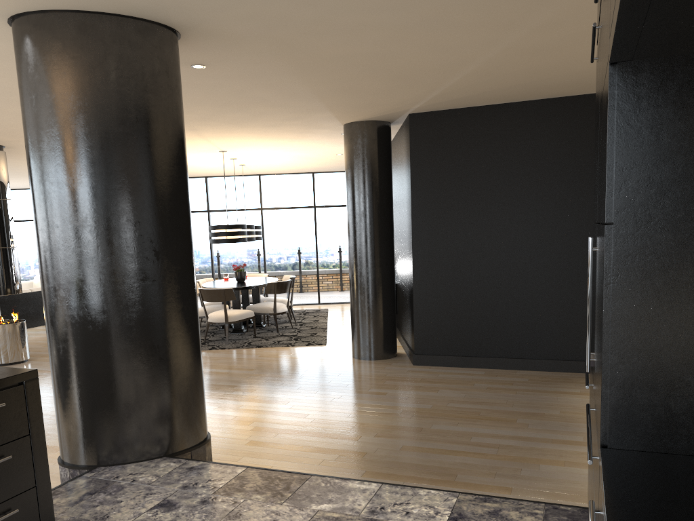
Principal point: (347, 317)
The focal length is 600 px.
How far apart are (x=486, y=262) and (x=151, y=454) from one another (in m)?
4.04

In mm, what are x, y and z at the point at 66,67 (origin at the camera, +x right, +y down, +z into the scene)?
(-1496, -1335, 3193)

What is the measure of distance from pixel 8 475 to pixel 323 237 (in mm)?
10629

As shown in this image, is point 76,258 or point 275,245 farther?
point 275,245

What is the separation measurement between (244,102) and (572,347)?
4022mm

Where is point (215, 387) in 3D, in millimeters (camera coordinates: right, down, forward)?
(-1345, 711, 6102)

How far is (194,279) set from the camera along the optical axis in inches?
148

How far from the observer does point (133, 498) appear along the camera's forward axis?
3.05 m

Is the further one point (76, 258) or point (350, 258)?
point (350, 258)

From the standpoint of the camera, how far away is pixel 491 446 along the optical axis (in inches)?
165

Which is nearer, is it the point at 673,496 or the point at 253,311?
the point at 673,496

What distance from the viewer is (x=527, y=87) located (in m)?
5.35

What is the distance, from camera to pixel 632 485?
1.14 m

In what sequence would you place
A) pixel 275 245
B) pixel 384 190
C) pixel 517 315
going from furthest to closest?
pixel 275 245
pixel 384 190
pixel 517 315

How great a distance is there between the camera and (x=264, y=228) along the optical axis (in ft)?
40.9

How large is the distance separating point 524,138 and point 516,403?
2681 mm

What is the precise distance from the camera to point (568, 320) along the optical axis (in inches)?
240

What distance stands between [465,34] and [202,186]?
933 cm

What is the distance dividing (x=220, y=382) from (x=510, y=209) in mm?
3505

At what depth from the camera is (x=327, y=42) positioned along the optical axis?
12.7 feet

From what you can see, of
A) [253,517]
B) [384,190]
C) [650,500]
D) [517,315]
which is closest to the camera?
[650,500]

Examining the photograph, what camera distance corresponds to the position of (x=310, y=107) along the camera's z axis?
5865mm

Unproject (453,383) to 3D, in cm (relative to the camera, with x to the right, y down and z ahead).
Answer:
(105, 65, 590)
